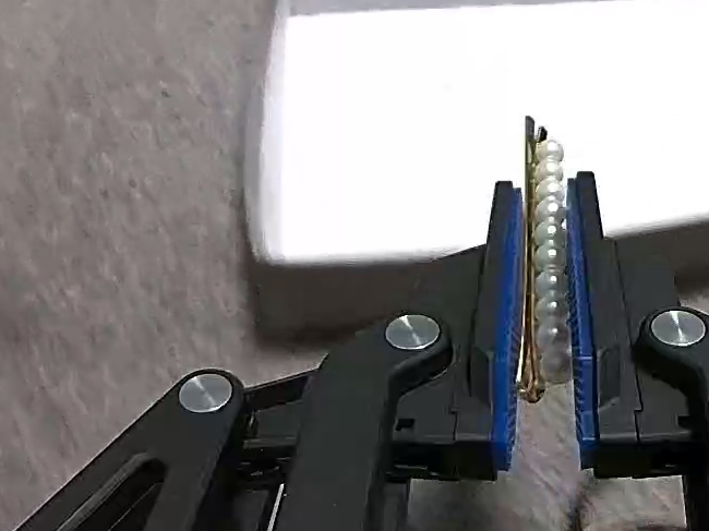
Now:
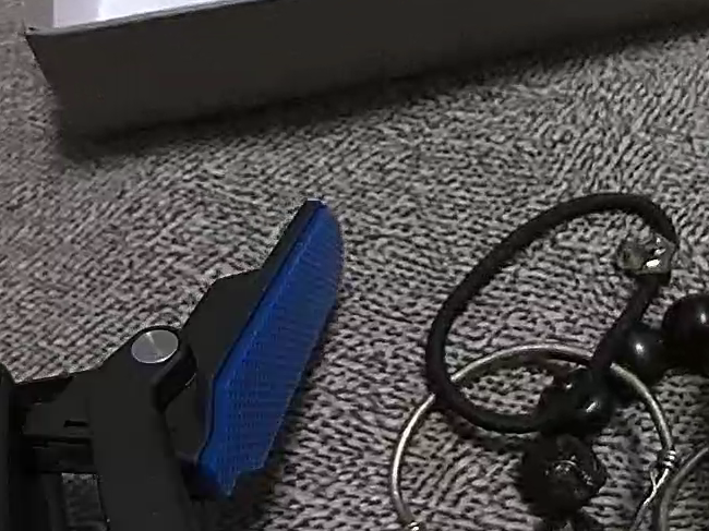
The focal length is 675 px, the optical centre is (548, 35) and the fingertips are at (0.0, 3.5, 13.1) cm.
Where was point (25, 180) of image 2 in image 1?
[222, 357]
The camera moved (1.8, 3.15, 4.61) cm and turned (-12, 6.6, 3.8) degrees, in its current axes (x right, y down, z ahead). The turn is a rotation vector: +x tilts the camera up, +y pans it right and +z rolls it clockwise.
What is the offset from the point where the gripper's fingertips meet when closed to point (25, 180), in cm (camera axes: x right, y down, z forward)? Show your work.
In image 1: (222, 357)
Lens distortion: too large to triangulate
Depth ≈ 12.5 cm
Right of the camera ≈ -12.7 cm
Down from the camera ≈ 3.5 cm
From the fingertips = (right, down, depth) - fingertips = (-12.7, 3.5, 12.5) - (0.0, 3.5, 13.1) = (-12.7, 0.0, -0.6) cm
Is that point where the fingertips would close? no
